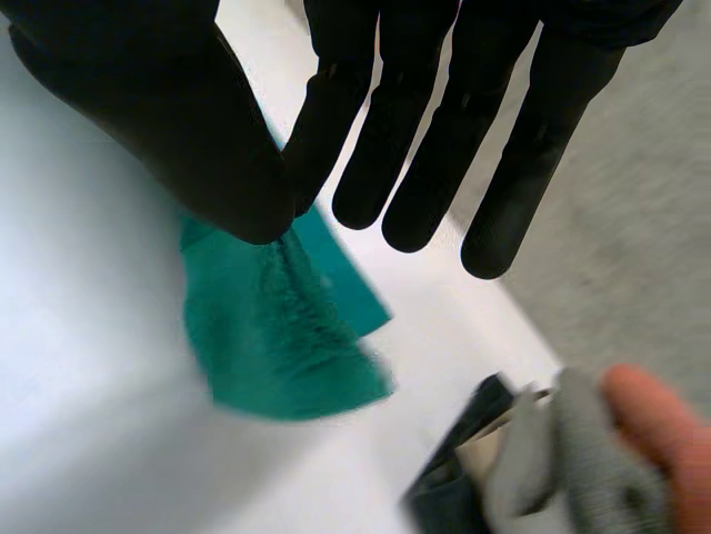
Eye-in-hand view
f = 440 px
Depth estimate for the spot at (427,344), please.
47.5 centimetres
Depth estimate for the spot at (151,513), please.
22.4 centimetres
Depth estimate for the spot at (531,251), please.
67.6 centimetres
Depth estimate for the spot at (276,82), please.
63.0 centimetres
